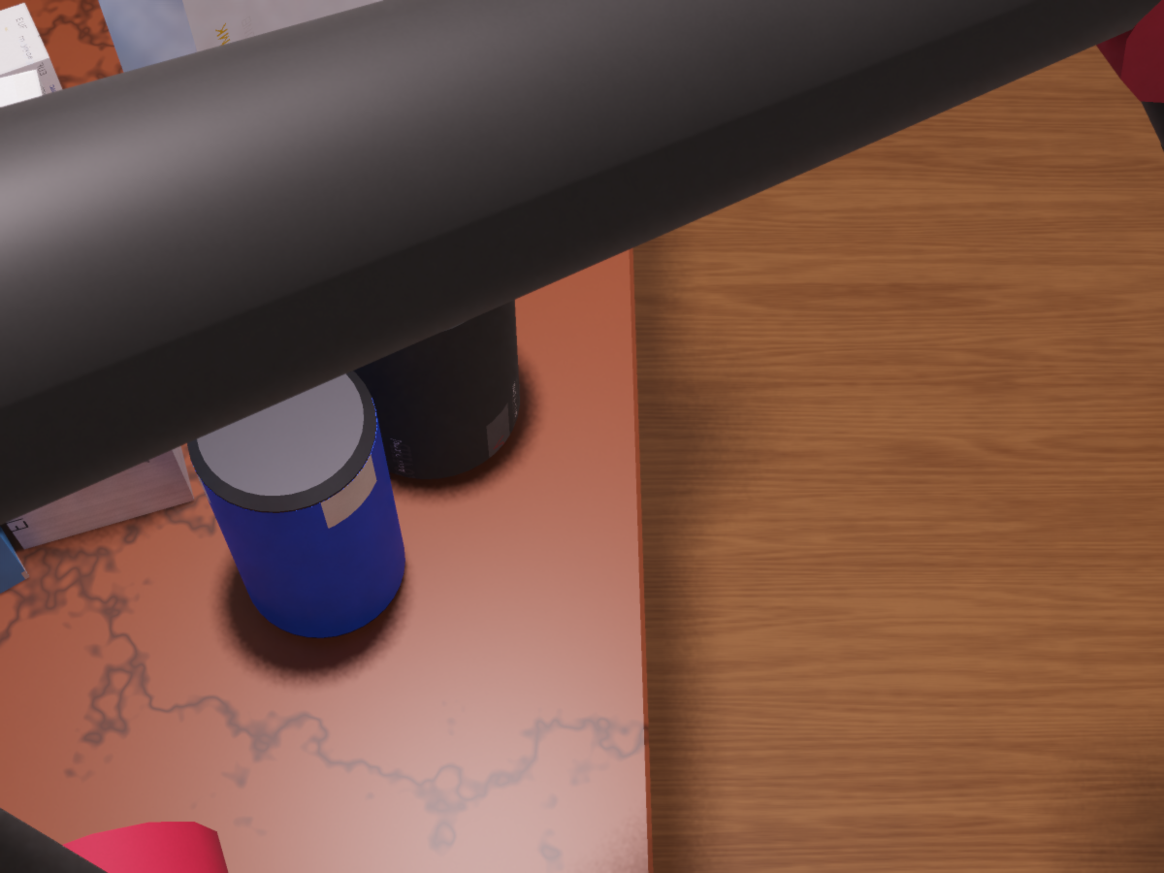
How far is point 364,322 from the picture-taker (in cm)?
25.3

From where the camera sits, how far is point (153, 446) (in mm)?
240

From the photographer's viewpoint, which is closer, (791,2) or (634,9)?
(634,9)

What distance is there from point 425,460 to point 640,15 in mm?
393

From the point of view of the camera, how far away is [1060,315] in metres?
1.593

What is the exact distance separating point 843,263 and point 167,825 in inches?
49.26

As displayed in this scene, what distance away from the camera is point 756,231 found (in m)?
1.641

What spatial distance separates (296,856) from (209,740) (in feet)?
0.194

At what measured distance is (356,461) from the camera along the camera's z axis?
1.799ft

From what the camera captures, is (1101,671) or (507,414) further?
(1101,671)

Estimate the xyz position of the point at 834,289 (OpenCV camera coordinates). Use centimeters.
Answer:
(25.5, -14.8, 160.6)

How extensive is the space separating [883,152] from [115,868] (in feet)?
4.549

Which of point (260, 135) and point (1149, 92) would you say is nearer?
point (260, 135)

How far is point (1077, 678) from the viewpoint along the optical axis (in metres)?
1.406

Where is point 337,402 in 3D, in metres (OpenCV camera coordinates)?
(-0.086, -0.012, 0.558)

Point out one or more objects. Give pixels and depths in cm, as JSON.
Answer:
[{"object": "can", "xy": [307, 508], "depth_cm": 54.3}]

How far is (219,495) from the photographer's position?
1.784 ft

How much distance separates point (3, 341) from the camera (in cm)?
21.1
